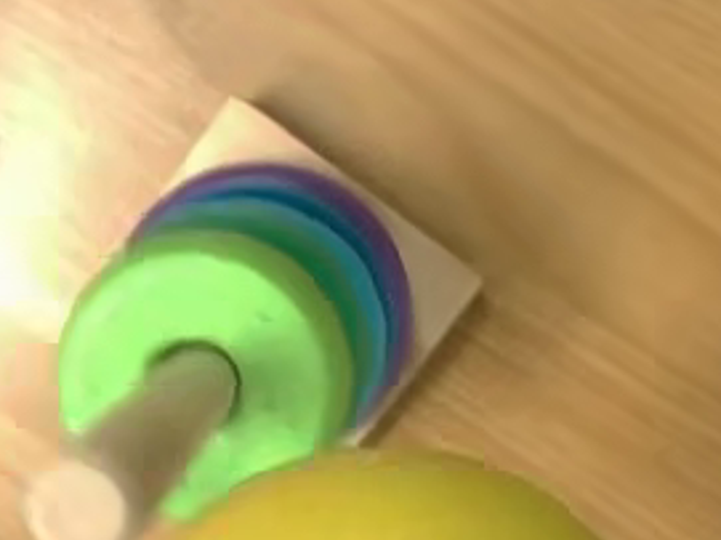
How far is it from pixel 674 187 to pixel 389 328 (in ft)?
0.331

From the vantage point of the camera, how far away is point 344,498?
0.090 m

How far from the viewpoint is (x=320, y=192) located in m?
0.259

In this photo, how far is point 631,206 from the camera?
0.294 m

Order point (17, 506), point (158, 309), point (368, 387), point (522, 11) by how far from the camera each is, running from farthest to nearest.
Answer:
point (17, 506) → point (522, 11) → point (368, 387) → point (158, 309)

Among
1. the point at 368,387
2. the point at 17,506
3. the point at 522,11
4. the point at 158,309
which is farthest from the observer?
the point at 17,506

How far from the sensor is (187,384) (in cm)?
16.6

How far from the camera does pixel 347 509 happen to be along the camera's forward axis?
89 millimetres

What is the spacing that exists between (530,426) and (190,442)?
0.171 m

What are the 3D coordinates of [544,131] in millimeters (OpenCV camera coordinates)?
(52, -39, 293)

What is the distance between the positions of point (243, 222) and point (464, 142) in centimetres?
10.2

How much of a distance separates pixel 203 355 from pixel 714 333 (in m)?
0.174

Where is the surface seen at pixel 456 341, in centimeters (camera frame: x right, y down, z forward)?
(2.8, 2.1, 30.0)

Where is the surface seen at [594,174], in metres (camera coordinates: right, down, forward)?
(0.067, -0.027, 0.294)

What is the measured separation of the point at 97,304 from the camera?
184 mm

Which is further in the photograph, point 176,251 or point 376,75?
point 376,75

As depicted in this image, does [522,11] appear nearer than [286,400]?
No

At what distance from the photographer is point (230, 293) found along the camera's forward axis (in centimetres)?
18.1

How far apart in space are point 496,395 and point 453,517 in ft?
0.714

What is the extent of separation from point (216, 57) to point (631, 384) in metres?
0.152

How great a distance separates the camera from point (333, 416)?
0.187 metres

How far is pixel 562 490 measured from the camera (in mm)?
303

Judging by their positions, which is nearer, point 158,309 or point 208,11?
point 158,309
